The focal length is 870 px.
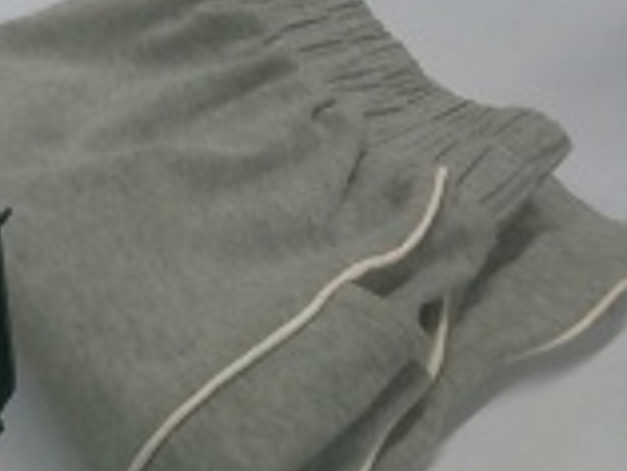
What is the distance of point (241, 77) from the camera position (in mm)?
303

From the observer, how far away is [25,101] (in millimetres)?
300

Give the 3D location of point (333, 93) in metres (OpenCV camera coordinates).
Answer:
(0.007, -0.049, 0.299)

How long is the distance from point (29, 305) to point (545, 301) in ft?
0.49

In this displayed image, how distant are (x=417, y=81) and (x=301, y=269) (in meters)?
0.10

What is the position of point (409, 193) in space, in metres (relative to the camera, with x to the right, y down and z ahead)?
(0.029, -0.013, 0.259)

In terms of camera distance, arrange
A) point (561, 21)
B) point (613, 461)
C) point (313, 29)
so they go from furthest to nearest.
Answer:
point (561, 21)
point (313, 29)
point (613, 461)

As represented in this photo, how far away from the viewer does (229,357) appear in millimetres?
213

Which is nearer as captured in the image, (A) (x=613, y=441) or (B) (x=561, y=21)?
(A) (x=613, y=441)

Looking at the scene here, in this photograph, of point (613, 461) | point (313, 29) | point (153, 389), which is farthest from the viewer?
point (313, 29)

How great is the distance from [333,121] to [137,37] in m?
0.09

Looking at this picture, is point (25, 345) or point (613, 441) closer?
point (25, 345)

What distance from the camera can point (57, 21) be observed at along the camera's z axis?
331mm

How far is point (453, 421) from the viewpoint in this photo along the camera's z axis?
0.26 metres

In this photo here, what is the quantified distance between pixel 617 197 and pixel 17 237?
0.697 ft

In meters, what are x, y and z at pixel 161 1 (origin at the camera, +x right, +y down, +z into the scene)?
(-0.058, -0.090, 0.329)

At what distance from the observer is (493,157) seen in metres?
0.27

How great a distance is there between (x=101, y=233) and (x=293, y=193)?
6.0 centimetres

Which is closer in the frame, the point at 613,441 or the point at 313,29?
the point at 613,441

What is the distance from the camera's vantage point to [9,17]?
0.37 meters

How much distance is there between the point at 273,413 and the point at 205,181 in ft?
0.30

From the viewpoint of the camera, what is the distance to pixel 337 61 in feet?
1.03

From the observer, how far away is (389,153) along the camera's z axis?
281mm
